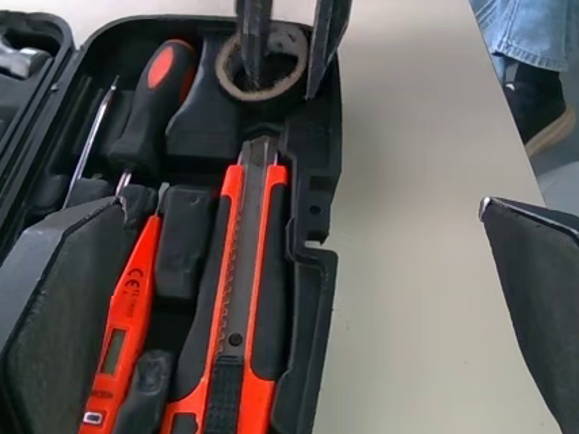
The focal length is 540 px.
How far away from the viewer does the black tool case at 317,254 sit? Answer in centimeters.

approx. 20.8 centimeters

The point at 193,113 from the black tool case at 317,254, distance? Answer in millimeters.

approx. 98 millimeters

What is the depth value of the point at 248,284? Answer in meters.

approx. 0.210 meters

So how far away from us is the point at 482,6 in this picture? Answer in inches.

approx. 38.5 inches

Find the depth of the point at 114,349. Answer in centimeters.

approx. 19.7 centimeters

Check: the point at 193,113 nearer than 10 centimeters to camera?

no

